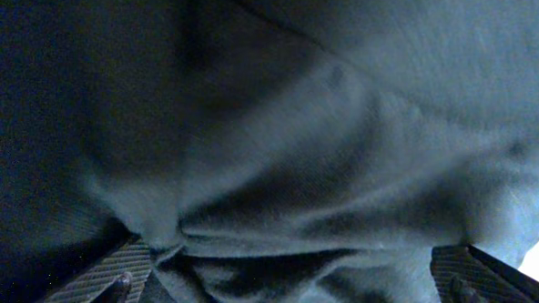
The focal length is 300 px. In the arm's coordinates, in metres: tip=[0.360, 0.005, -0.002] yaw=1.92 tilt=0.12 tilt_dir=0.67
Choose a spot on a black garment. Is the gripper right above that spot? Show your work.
Black garment: pixel (312, 126)
Going straight down, the gripper lands at: (290, 244)
Offset right in the picture ≈ 0.006 m
Offset up in the picture ≈ 0.040 m
Picture right, in the arm's axes = (cos(yaw), sin(yaw)) = (cos(1.92), sin(1.92)) = (-0.342, 0.940)
Picture up, in the arm's axes = (-sin(yaw), cos(yaw)) = (-0.940, -0.342)
Move = offset right · picture right + offset up · picture up = 0.006 · (-0.342, 0.940) + 0.040 · (-0.940, -0.342) = (-0.040, -0.008) m
Goal = tip + move = (0.360, 0.005) + (-0.040, -0.008) = (0.320, -0.003) m
Distance to move = √((-0.040)² + (-0.008)²) = 0.041 m
Lined up (within 0.02 m)? 0.041 ≥ 0.02, so no
